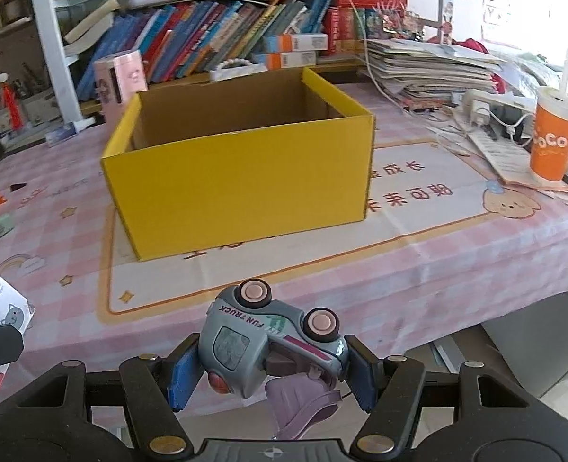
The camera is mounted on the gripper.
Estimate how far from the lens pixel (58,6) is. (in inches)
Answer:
21.2 in
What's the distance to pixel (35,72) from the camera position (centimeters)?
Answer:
73.4 cm
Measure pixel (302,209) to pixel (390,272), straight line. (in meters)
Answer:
0.103 m
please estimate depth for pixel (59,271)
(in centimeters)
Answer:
32.9 cm
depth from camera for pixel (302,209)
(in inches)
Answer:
13.5 in
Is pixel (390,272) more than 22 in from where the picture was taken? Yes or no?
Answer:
no
